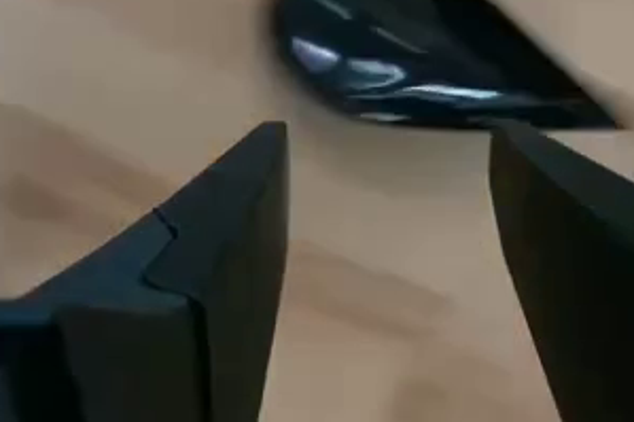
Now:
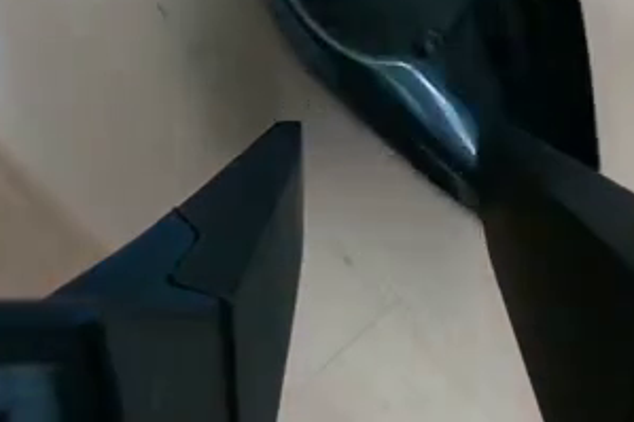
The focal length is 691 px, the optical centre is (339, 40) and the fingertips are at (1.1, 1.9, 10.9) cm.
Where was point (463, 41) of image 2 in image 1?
[446, 50]
